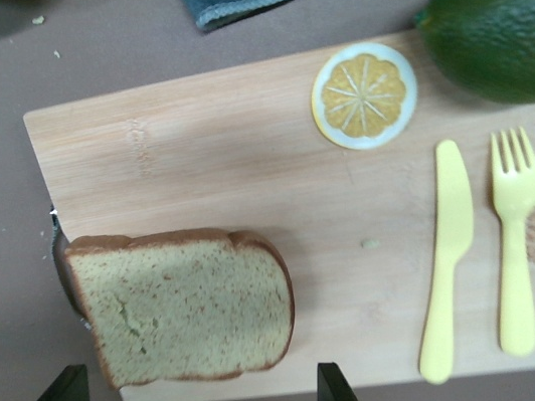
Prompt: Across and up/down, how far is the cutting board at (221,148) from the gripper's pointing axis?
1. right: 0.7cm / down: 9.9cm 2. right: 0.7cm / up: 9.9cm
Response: 2.

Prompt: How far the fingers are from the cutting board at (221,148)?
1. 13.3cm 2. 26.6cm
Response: 1.

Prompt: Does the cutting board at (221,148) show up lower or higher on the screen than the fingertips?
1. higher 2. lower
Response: 1.

